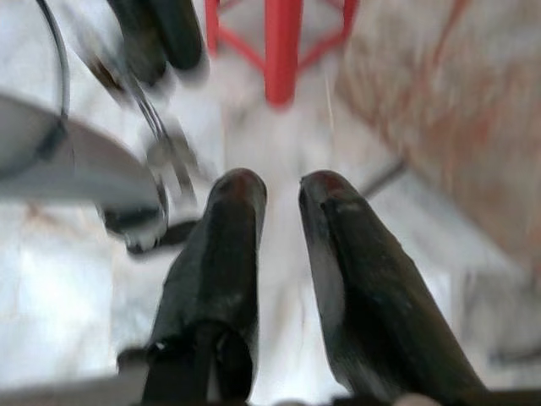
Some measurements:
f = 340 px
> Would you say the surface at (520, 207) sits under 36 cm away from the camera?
No.
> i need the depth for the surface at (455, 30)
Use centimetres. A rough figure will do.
42
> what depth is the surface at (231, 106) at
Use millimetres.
1040
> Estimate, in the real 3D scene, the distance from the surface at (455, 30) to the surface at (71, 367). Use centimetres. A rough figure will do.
93
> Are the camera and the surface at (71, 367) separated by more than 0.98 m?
No.
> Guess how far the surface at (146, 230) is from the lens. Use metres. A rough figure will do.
0.44
